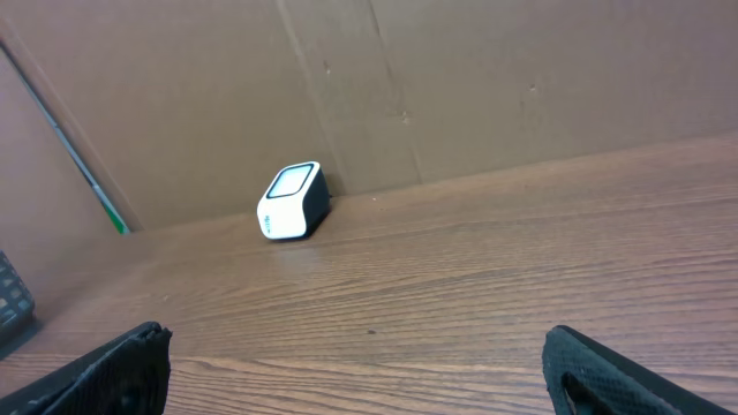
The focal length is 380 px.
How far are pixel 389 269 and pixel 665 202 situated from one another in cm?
30.6

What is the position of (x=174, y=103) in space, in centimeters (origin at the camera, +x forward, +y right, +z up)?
(75.2, -38.6, 20.8)

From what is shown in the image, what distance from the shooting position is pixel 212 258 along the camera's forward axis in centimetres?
64.5

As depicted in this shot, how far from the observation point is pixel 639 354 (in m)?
0.26

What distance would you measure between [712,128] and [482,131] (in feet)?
0.94

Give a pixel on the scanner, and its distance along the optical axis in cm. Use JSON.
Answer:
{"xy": [291, 201], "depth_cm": 58.2}

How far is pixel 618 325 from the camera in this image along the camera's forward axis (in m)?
0.28

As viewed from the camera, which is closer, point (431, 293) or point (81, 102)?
point (431, 293)

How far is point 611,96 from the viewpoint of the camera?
501 mm

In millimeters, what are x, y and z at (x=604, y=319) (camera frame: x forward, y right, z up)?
(292, 189, -90)

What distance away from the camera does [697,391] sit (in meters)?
0.23

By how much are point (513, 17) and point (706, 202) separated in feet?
1.02

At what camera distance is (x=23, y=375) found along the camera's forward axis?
1.642ft

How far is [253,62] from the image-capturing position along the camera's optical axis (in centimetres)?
64.8

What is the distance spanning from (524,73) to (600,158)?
6.31 inches

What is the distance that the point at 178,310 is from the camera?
523 mm

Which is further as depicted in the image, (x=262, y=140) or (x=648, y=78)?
(x=262, y=140)

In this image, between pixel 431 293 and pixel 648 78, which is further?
pixel 648 78

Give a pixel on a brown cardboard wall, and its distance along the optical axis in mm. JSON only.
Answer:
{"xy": [461, 81], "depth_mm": 552}
